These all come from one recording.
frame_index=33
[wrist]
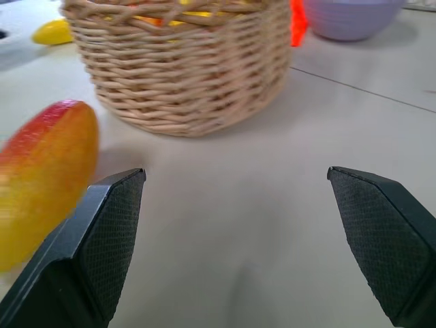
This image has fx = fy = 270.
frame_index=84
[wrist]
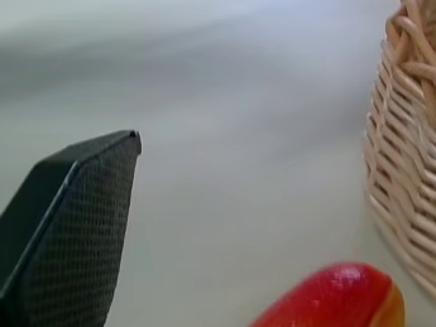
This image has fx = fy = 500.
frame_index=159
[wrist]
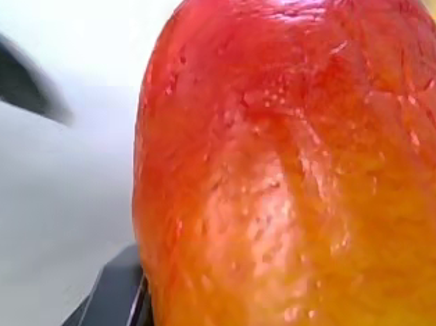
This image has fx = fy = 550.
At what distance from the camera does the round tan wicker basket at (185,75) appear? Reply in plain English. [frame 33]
The photo places the round tan wicker basket at (185,75) at a depth of 188 millimetres.
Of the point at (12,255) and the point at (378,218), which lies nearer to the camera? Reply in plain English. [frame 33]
Comparing how far the point at (12,255) and the point at (378,218) are from the camera, the nearer is the point at (378,218).
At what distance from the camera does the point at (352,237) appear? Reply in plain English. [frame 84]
In camera coordinates, the point at (352,237) has a depth of 237 millimetres.
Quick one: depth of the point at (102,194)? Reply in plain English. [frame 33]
The photo places the point at (102,194) at a depth of 71 millimetres.
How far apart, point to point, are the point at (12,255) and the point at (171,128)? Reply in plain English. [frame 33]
Measured in 3D, the distance from the point at (12,255) to the point at (171,128) is 130 millimetres.
